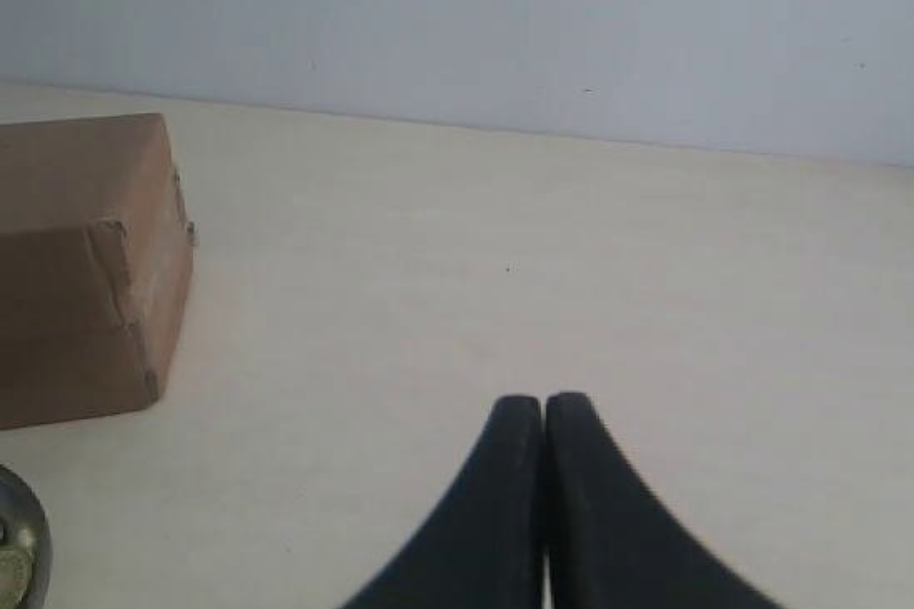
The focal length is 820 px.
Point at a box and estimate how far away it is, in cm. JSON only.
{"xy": [84, 268], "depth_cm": 35.5}
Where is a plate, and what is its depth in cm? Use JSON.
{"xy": [30, 574], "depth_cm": 29.5}
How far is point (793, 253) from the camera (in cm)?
53.7
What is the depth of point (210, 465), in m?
0.365
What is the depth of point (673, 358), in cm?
44.2
